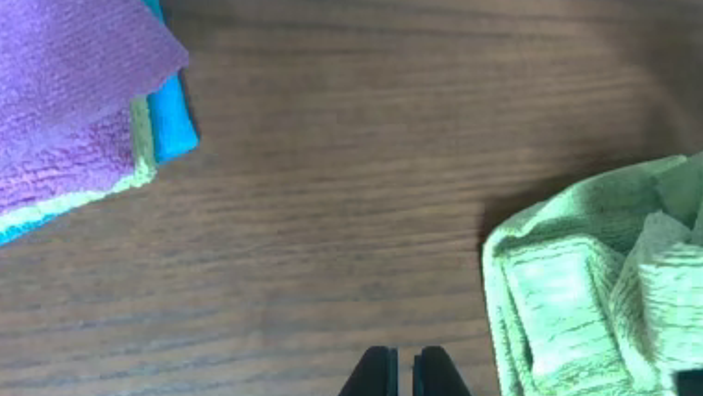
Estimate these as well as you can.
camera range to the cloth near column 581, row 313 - 26 centimeters
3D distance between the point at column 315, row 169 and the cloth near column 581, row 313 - 14 centimeters
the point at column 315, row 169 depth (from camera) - 28 centimeters
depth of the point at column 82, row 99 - 18 centimeters
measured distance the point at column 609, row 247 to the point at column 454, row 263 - 7 centimeters
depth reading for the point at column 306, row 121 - 29 centimeters
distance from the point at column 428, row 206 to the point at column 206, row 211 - 10 centimeters
